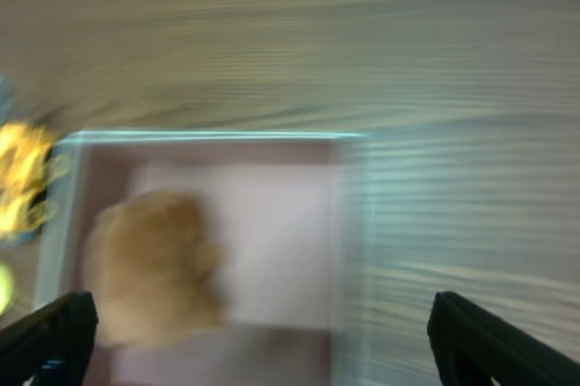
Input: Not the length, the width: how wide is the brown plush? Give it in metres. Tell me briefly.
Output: The brown plush measures 0.101 m across.
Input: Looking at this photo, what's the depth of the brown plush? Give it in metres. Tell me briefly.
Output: From the viewpoint of this photo, the brown plush is 0.270 m away.
